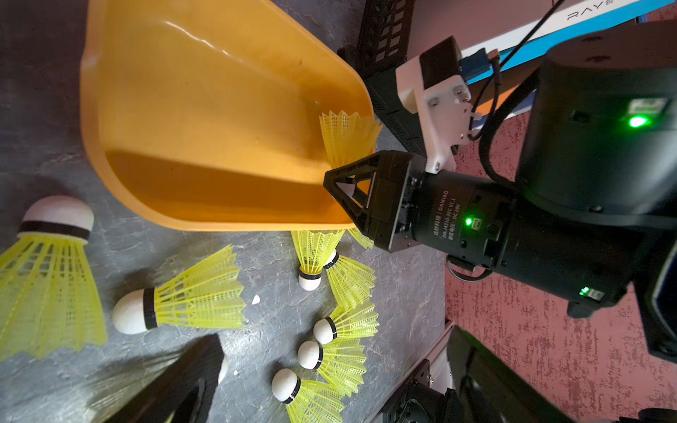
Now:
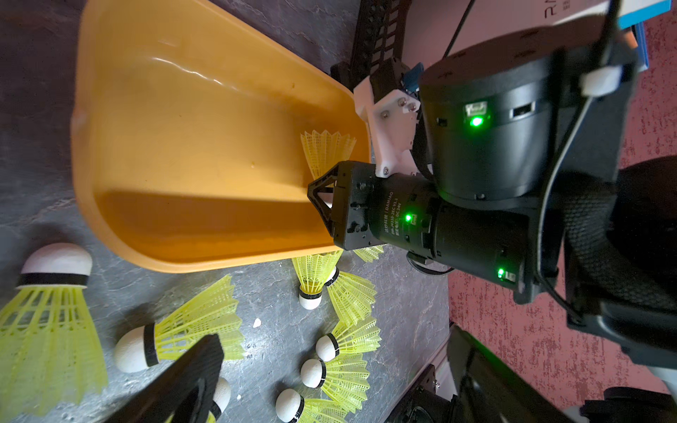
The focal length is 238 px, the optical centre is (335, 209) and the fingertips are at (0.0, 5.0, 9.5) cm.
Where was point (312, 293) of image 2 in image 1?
[312, 274]
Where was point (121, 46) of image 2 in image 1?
[130, 1]
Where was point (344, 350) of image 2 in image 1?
[341, 334]
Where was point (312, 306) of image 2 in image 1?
[311, 288]
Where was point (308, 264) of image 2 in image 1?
[309, 242]
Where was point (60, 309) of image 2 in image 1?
[60, 259]
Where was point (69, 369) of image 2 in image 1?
[68, 317]
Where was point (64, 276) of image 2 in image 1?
[66, 228]
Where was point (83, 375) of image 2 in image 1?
[83, 326]
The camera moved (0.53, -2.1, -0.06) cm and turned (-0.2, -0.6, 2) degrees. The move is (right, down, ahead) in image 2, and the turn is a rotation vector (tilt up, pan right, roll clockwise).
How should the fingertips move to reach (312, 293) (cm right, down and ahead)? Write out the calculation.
In image 1: (312, 274)
Lens distortion: small
Corrected for the turn = (312, 274) rotated by (0.2, 0.6, -2) degrees = (317, 274)
Disparity in y = 274 − 293 = -19 px
Pixels from centre = 274 − 209 = 65 px
Depth = (focal length × move down − pixels from centre × move ahead) ÷ disparity = (238 × (-2.1) − 65 × (-0.06)) ÷ (-19) = (-499.8 − (-3.9)) ÷ (-19) = -495.9 ÷ (-19) = 26.1 cm
Right of the camera ≈ -2.5 cm
Down from the camera ≈ 8.6 cm
From the fingertips = (right, down, depth) − fingertips = (-2.5, 8.6, 26.1) − (0.0, 5.0, 9.5) = (-2.5, 3.6, 16.6) cm
Between the fingers? no
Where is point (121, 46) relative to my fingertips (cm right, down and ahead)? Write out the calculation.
In image 1: (130, 1)
Lens distortion: small, but non-square pixels can throw off triangulation
Estimated depth ≈ 15.5 cm
Right of the camera ≈ -14.0 cm
Down from the camera ≈ -10.0 cm
From the fingertips = (right, down, depth) − fingertips = (-14.0, -10.0, 15.5) − (0.0, 5.0, 9.5) = (-14.0, -15.0, 6.0) cm
Between the fingers? no
